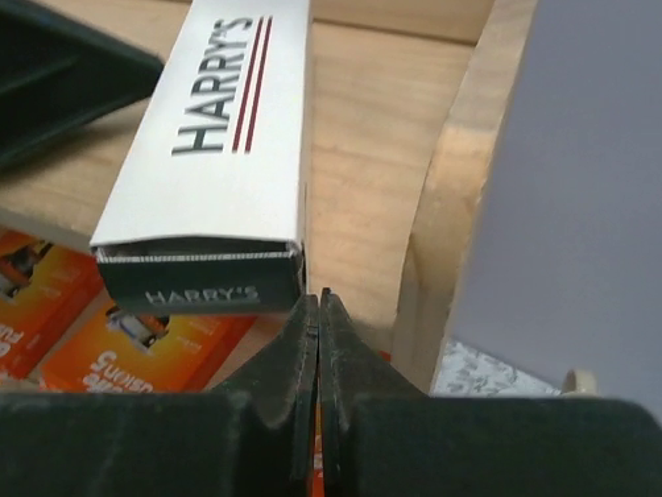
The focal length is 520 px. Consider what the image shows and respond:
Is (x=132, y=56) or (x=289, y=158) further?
(x=132, y=56)

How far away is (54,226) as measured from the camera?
0.626ft

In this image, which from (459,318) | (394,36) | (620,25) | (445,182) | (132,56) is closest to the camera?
(445,182)

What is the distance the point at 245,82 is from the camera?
0.607ft

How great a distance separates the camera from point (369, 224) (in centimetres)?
18.5

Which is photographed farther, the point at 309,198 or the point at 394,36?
the point at 394,36

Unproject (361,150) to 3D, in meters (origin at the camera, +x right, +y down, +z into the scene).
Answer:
(0.013, -0.040, 0.214)

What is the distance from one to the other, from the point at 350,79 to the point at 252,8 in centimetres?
5.6

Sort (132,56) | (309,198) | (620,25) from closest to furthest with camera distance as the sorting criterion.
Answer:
(309,198)
(132,56)
(620,25)

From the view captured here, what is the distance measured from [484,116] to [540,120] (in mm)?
337

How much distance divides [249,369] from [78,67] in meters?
0.17

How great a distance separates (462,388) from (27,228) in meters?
0.52

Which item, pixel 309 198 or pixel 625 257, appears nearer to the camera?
pixel 309 198

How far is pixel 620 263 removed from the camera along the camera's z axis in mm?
473

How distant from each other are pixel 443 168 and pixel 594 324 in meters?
0.48

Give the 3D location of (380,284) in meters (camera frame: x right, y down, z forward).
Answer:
(0.016, 0.011, 0.167)

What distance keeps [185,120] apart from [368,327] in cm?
9.0

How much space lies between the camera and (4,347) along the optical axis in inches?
14.66

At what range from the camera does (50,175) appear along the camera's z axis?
208 millimetres

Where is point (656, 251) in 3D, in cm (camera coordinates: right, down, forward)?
(28.0, 0.2, 44.5)

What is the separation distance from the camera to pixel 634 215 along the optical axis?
43.7 cm

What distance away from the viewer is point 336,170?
0.20m

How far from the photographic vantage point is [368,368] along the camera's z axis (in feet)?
0.30
